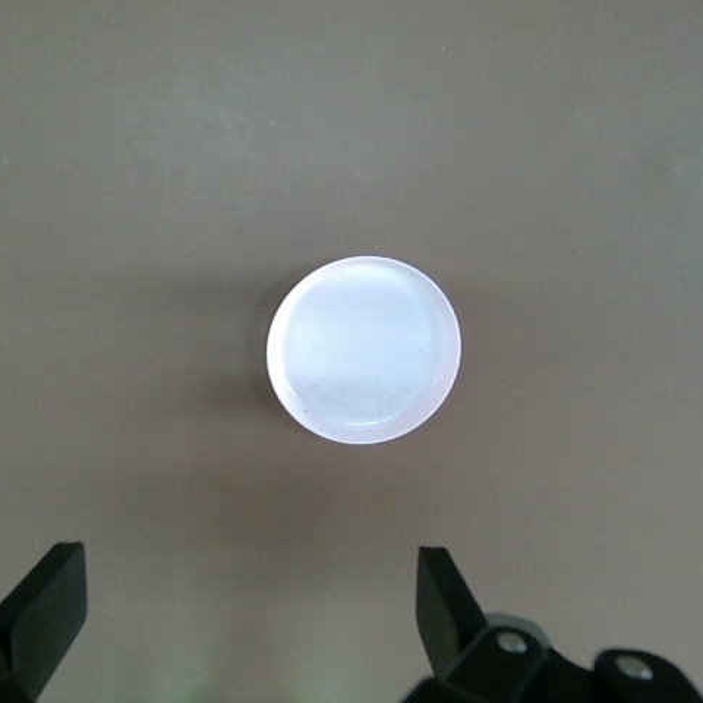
Prompt: For the TCP to reach the plate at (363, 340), what translation is needed in the TCP frame? A rough figure will do.
Response: right: 8 cm, up: 3 cm, forward: 39 cm

